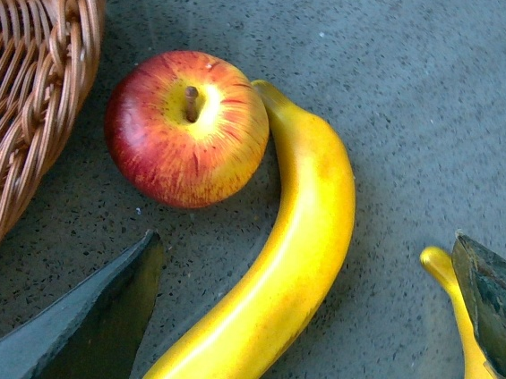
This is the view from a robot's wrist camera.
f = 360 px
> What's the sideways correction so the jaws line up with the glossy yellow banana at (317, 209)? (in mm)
The lateral shift required before the jaws line up with the glossy yellow banana at (317, 209) is 14 millimetres to the right.
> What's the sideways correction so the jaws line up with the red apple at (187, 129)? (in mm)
The lateral shift required before the jaws line up with the red apple at (187, 129) is 43 millimetres to the left.
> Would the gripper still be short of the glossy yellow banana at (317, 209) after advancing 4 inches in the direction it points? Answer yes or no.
No
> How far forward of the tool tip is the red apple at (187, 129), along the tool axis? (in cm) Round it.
The red apple at (187, 129) lies ahead of the gripper tips, along the gripper axis, by 6 centimetres.
